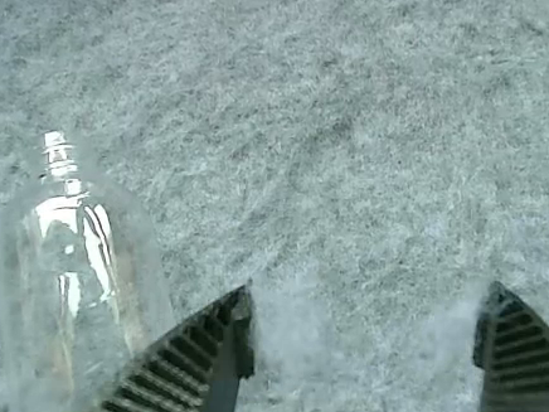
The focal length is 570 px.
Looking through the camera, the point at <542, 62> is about 192 millimeters away.
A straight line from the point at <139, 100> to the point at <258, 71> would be 43 millimeters long.
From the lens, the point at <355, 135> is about 187 millimeters away.
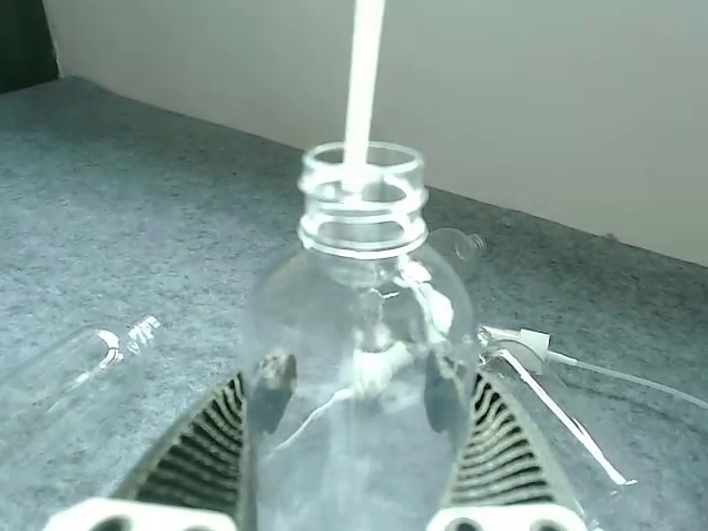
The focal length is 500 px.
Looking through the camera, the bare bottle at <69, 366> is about 274 millimeters away.
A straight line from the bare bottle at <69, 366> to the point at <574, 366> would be 288 millimeters long.
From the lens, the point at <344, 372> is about 94 millimeters away.
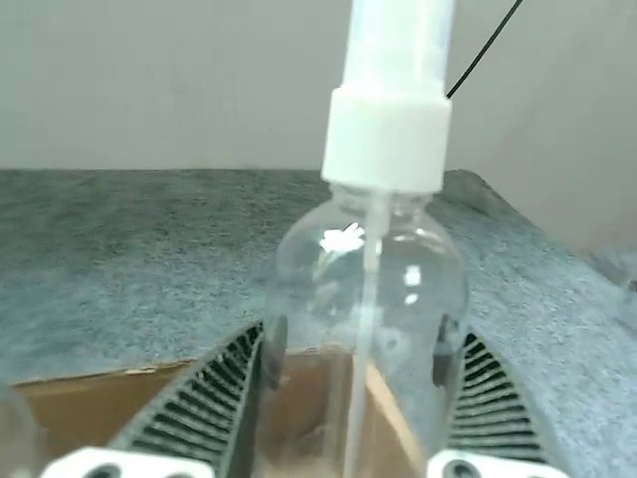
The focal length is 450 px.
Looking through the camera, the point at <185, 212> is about 284 millimeters away.
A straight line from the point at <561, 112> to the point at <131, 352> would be 467 millimeters long.
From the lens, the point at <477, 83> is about 401 millimeters away.
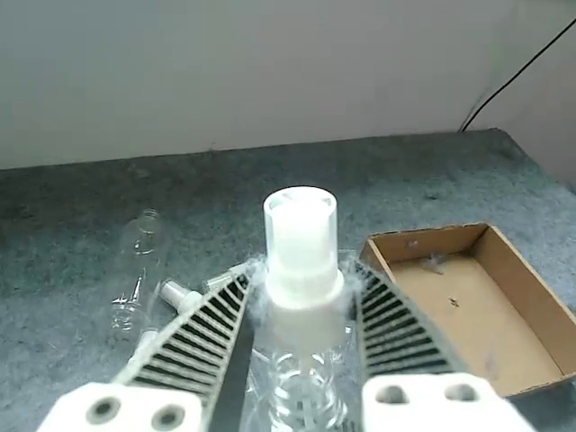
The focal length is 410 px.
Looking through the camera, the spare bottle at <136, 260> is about 356 millimeters away.
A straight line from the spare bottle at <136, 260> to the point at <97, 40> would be 195 millimeters long.
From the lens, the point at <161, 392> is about 77 millimeters away.
